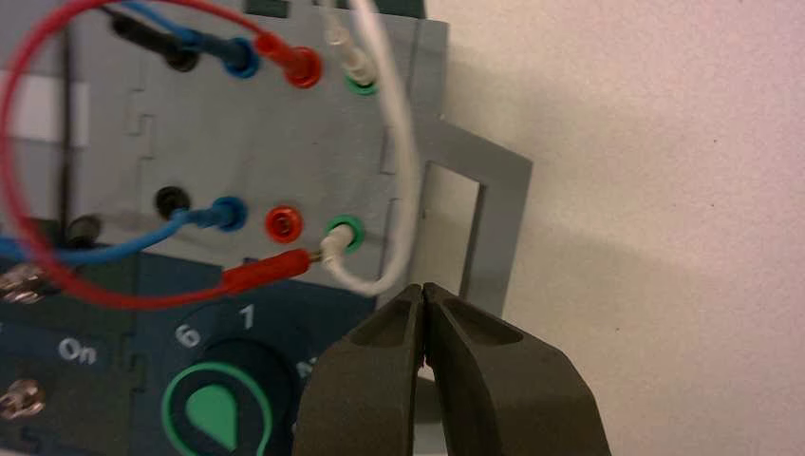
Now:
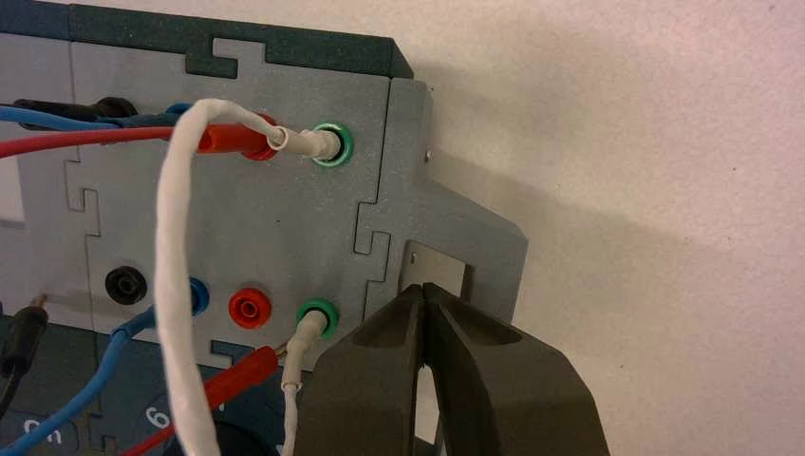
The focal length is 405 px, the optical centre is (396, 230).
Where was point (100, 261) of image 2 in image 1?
[149, 183]
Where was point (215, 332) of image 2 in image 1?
[250, 246]
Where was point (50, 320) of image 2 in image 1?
[97, 239]
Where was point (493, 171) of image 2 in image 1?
[498, 129]
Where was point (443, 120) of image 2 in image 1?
[456, 83]
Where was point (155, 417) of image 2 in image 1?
[185, 336]
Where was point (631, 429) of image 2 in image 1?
[622, 374]
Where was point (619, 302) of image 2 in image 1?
[610, 250]
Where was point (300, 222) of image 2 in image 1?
[334, 145]
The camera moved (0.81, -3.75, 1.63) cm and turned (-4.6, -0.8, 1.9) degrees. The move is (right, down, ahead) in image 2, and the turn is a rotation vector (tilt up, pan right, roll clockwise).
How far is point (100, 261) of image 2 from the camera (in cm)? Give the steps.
In image 1: (149, 183)
Lens distortion: small
Corrected for the turn = (149, 183) rotated by (4.6, 0.8, -1.9) degrees = (152, 158)
Shift in y = 158 - 261 = -103 px
Pixels from centre = 158 - 230 = -72 px
Depth = (focal length * move down - pixels from centre * move ahead) / shift = (405 * (-3.75) - (-72) * 1.63) / (-103) = (-1518.75 - (-117.36)) / (-103) = -1401.39 / (-103) = 13.6 cm
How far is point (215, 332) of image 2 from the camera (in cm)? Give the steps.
In image 1: (250, 246)
Lens distortion: small
Corrected for the turn = (250, 246) rotated by (4.6, 0.8, -1.9) degrees = (256, 218)
Shift in y = 218 - 332 = -114 px
Pixels from centre = 218 - 230 = -12 px
Depth = (focal length * move down - pixels from centre * move ahead) / shift = (405 * (-3.75) - (-12) * 1.63) / (-114) = (-1518.75 - (-19.56)) / (-114) = -1499.19 / (-114) = 13.2 cm
